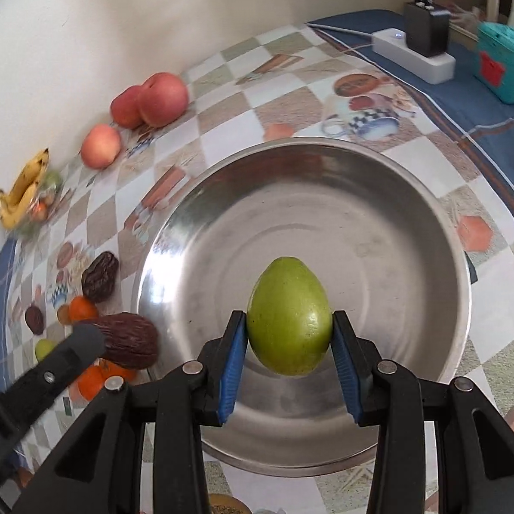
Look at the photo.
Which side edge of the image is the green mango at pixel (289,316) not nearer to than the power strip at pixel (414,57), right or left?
Right.
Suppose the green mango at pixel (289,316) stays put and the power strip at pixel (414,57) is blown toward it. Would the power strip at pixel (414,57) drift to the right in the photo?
No.
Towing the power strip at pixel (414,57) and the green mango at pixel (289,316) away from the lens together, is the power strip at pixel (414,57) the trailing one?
No.
